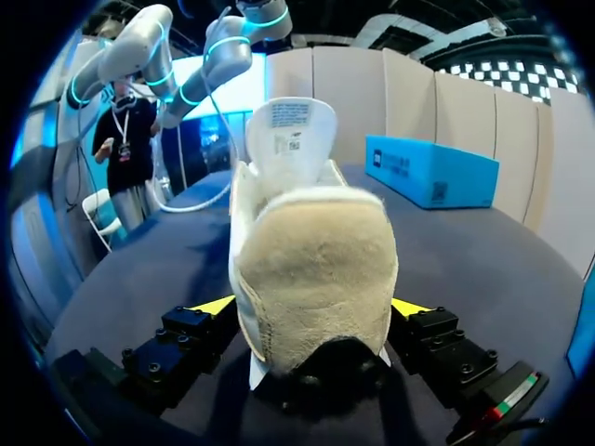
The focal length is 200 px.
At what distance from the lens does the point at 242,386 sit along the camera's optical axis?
0.313 ft

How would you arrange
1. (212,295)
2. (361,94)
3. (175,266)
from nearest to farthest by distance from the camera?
(212,295) → (175,266) → (361,94)

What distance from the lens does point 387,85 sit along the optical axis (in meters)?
1.350

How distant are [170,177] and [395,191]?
251.9 cm

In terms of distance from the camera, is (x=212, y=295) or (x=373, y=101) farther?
(x=373, y=101)

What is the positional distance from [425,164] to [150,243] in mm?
548

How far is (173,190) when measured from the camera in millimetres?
2003

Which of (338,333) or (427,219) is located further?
(427,219)

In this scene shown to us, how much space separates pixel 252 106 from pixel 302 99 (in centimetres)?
182.1

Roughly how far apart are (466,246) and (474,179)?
0.813ft

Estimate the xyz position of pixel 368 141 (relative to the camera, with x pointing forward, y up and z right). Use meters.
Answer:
(0.607, 0.300, 0.199)

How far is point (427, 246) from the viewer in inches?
9.54

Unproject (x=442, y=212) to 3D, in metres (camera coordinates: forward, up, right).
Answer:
(0.354, 0.035, 0.286)

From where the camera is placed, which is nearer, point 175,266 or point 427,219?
point 175,266

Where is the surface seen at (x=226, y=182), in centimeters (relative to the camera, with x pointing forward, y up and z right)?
(61.3, 15.8, -28.9)

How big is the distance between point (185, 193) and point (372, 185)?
0.574m

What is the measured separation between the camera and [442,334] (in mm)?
62

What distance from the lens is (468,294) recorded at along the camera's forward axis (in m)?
0.153

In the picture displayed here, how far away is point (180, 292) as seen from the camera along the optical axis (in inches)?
6.71

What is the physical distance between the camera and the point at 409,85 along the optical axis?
4.556 feet

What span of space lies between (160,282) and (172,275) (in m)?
0.019

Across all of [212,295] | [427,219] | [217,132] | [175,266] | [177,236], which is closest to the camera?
[212,295]

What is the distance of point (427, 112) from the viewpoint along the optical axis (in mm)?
1582
